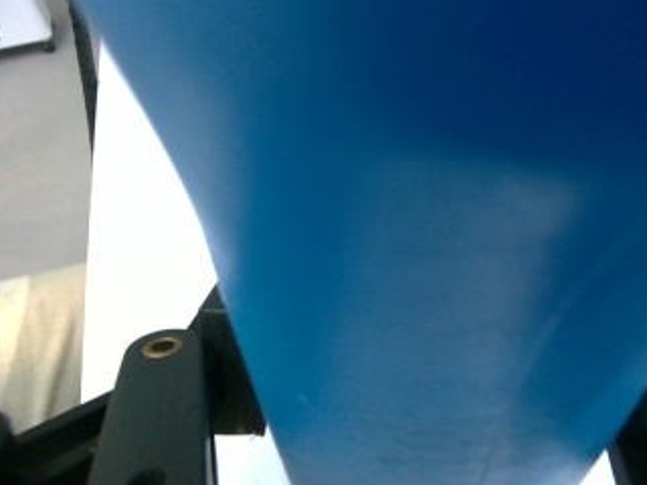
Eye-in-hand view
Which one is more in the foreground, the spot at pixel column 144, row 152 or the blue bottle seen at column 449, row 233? The blue bottle seen at column 449, row 233.
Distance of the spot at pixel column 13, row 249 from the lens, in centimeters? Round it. 101 centimeters, roughly.
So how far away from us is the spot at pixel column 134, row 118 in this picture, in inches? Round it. The depth is 13 inches.
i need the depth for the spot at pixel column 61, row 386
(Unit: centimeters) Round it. Close to 35 centimeters.
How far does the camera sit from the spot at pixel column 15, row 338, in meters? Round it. That's 0.34 meters.
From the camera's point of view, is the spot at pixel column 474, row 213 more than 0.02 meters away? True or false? true
